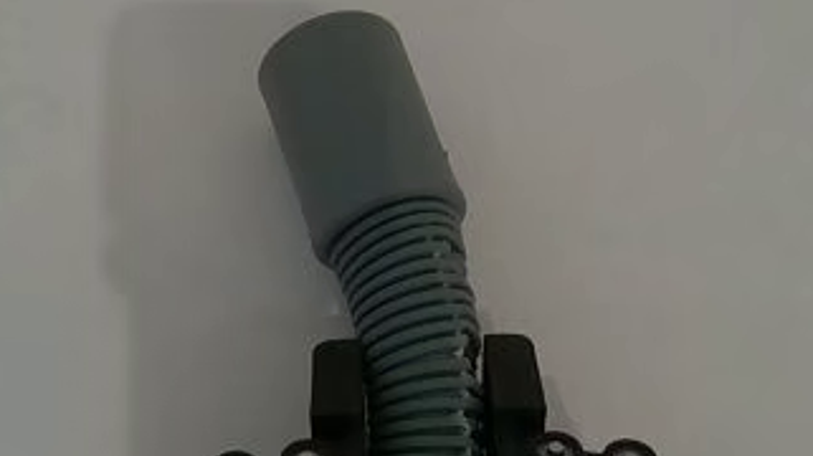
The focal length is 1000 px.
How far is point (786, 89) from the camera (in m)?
0.181
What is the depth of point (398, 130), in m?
0.168
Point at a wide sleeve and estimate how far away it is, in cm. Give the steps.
Location: (360, 130)
Opposite edges: (281, 153), (425, 104)
Size in the image = √((425 − 281)² + (153 − 104)²) = 152 px
True size ≈ 2.6 cm
Distance = focal length × true size ÷ size in the image = 1000 × 2.6 ÷ 152 = 17.1 cm
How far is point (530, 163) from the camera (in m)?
0.174
